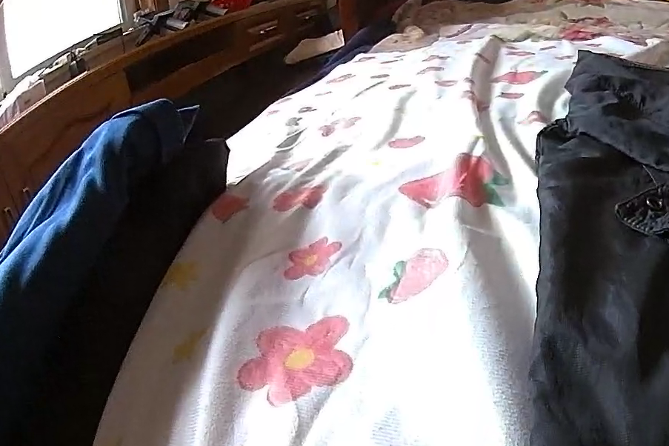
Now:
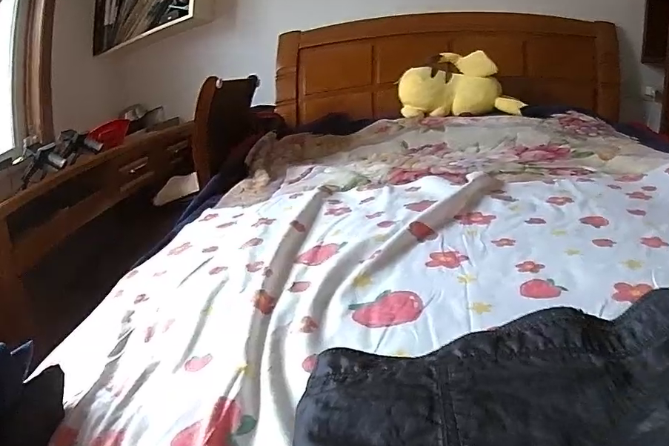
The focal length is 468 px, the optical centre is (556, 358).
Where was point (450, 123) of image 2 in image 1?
[609, 1]
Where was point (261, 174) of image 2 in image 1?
[414, 29]
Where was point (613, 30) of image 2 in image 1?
out of view
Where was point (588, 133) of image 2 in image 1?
out of view
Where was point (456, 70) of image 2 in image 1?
out of view
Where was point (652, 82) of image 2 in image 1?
out of view
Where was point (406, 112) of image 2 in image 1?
out of view
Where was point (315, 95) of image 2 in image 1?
out of view
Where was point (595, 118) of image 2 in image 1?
out of view
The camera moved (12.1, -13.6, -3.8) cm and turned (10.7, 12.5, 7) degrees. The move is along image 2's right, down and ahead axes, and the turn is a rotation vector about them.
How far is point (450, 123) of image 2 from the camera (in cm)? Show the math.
In image 1: (609, 1)
Lens distortion: too large to triangulate
Depth ≈ 147.7 cm
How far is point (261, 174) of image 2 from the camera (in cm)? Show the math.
In image 1: (414, 29)
Lens distortion: too large to triangulate
Depth ≈ 108.4 cm
